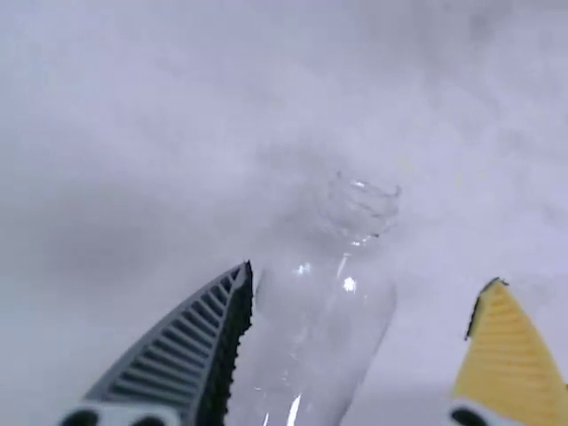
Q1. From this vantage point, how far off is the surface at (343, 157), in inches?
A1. Approx. 5.2 in.

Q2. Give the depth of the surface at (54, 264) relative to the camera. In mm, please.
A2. Approx. 143 mm.

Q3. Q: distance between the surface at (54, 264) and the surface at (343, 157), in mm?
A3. Approx. 108 mm.

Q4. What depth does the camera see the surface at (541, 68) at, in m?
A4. Approx. 0.124 m.

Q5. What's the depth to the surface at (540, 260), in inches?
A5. Approx. 6.2 in.

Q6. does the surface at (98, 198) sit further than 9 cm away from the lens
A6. Yes.

